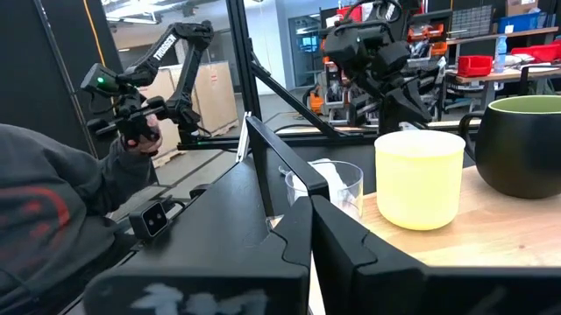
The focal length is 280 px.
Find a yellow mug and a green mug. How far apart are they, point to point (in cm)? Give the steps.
Yellow mug: pixel (419, 154), depth ~ 27.1 cm
Green mug: pixel (514, 154), depth ~ 29.5 cm
Offset in the image plane ~ 11.3 cm
Depth offset = 29.5 - 27.1 = 2.4 cm
Total distance = sqrt(offset in the image plane**2 + depth offset**2) = sqrt(11.3**2 + 2.4**2) = 11.6 cm
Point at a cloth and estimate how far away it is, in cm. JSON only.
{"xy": [63, 228], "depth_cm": 50.6}
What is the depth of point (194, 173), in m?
2.879
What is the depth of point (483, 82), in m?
2.005
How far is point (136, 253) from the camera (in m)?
0.407
